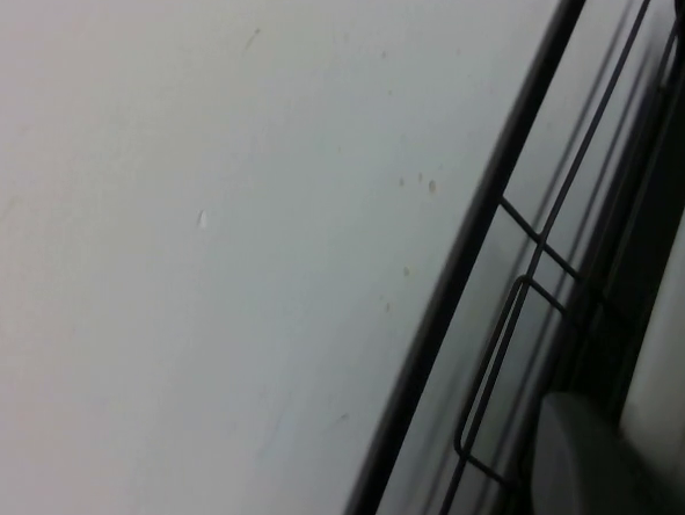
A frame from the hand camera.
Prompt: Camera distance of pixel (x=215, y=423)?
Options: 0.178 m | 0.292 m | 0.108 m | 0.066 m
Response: 0.292 m

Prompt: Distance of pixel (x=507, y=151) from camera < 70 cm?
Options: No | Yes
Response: Yes

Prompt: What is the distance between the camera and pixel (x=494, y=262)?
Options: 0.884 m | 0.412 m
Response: 0.412 m

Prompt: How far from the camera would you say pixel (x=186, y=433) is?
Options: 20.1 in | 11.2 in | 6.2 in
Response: 11.2 in

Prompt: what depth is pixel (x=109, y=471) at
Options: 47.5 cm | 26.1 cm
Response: 26.1 cm

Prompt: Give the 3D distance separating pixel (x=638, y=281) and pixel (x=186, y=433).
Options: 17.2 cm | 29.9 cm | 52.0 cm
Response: 29.9 cm

